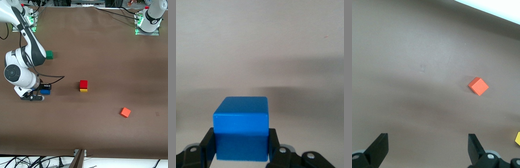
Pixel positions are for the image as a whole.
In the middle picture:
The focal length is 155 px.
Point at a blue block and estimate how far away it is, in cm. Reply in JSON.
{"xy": [241, 131], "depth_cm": 13.8}
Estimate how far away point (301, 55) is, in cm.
26.9
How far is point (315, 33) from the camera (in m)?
0.258
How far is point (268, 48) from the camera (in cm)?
27.2
